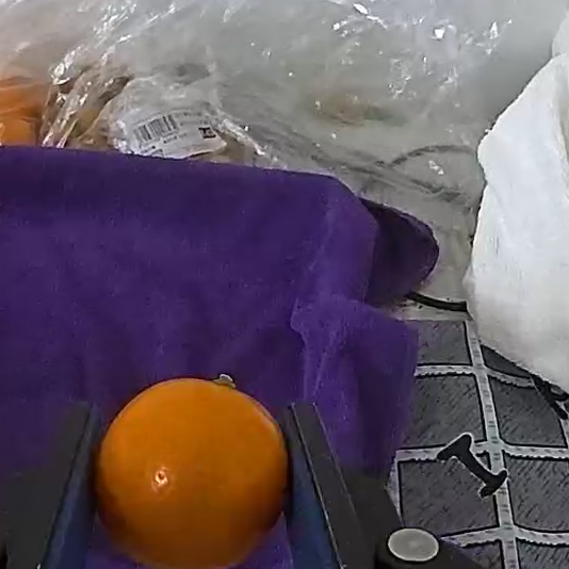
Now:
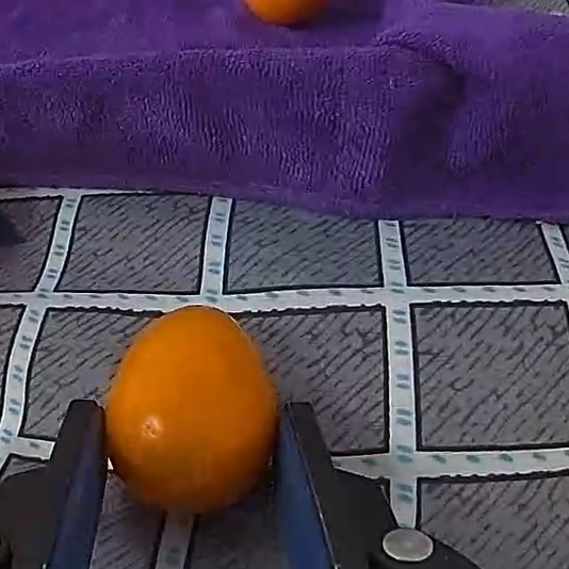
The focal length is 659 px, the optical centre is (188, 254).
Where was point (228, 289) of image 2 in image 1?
out of view
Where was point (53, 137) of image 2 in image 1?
out of view
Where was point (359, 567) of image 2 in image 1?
on the gripper
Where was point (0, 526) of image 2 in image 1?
on the gripper
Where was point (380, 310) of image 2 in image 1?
out of view
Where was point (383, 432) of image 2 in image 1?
out of view
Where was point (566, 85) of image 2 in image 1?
out of view
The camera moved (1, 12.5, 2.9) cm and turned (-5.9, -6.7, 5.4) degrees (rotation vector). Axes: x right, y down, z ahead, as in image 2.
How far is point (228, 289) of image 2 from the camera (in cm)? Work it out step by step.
In image 1: out of view, so can't triangulate
Estimated depth ≈ 15.4 cm
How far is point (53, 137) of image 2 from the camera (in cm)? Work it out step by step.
In image 1: out of view, so can't triangulate
Estimated depth ≈ 17.7 cm
